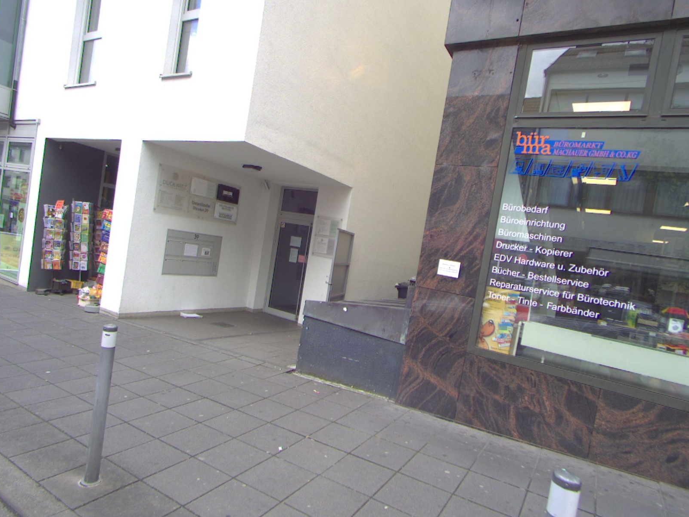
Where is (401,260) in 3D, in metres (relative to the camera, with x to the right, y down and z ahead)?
(1.49, 0.05, 11.14)

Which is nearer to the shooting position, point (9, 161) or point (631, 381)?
point (631, 381)

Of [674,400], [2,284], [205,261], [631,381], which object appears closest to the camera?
[674,400]

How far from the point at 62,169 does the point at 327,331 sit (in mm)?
7504

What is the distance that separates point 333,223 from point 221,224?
2.31 metres

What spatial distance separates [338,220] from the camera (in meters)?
8.61

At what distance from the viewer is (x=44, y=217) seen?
27.8 ft

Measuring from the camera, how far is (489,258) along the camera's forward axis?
4.04 meters

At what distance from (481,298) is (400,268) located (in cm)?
710

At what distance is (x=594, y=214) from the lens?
39.4 ft

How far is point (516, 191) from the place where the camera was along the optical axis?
4.25 meters

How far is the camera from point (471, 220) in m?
4.13

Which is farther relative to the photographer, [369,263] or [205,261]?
[369,263]

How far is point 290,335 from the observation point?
7596 mm

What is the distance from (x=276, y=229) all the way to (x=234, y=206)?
3.92 feet

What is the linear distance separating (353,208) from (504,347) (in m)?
5.07

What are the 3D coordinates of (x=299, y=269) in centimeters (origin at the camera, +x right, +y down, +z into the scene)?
(-118, 30, 1125)

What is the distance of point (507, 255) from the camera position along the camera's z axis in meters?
4.17

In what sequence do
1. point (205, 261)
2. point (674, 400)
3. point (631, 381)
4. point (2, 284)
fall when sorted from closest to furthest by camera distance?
point (674, 400) < point (631, 381) < point (205, 261) < point (2, 284)

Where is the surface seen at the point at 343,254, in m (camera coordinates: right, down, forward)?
(-0.01, -0.07, 8.12)

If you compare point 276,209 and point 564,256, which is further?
point 276,209

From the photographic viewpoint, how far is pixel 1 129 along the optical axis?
9.72 m

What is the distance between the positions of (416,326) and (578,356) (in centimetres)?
144
